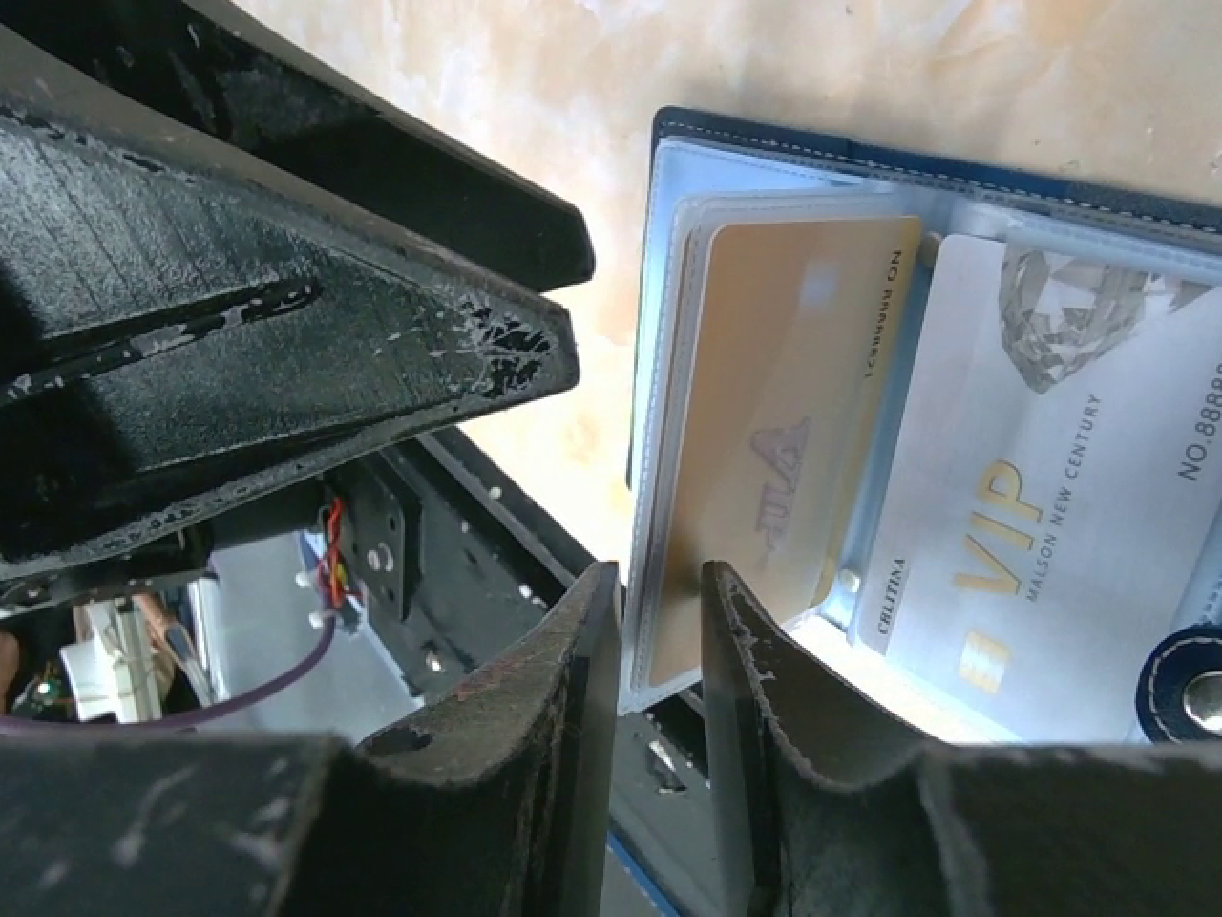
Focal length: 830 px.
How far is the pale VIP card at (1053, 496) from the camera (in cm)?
14.0
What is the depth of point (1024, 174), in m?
0.140
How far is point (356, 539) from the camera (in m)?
0.408
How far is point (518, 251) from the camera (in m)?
0.146
